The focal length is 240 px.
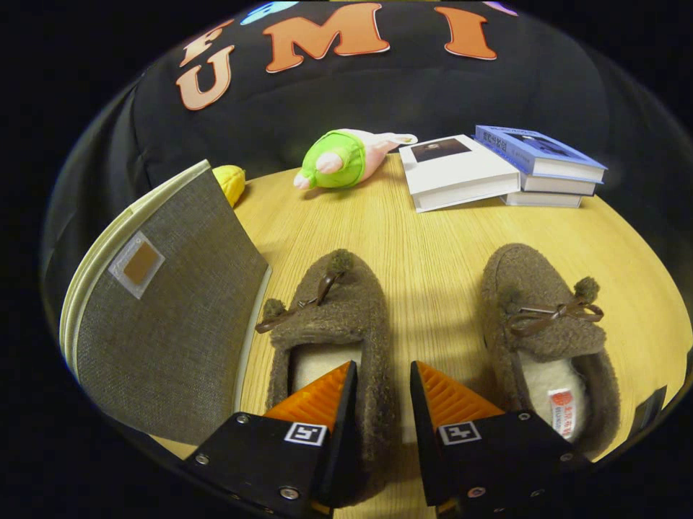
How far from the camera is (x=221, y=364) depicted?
16.5cm

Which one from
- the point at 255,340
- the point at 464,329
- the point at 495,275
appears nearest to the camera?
the point at 495,275

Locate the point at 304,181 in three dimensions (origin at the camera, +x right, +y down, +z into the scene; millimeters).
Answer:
(-77, -156, 390)

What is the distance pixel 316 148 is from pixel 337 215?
0.467ft

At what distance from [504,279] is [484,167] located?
0.786ft

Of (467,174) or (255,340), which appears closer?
(255,340)

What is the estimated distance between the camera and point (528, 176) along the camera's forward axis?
0.765ft

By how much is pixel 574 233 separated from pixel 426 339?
0.274m

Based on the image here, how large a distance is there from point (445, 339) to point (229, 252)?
8.58 inches

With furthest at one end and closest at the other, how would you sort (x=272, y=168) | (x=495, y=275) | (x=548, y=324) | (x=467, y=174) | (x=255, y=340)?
(x=272, y=168)
(x=467, y=174)
(x=255, y=340)
(x=495, y=275)
(x=548, y=324)

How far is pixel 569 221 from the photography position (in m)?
0.229

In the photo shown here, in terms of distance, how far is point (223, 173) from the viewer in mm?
484

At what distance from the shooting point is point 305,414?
8.1 cm

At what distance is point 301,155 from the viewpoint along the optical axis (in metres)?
0.670

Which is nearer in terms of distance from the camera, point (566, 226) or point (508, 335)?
point (508, 335)

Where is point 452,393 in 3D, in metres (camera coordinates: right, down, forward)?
(0.049, 0.075, 0.089)

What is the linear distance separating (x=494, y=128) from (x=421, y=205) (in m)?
0.295

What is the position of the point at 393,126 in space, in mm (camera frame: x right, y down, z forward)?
(112, -429, 554)

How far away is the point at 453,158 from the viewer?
1.096 ft

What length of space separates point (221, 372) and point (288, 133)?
0.717 meters

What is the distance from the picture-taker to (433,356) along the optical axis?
0.531ft

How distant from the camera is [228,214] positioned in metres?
0.218

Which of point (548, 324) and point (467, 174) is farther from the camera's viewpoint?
point (467, 174)
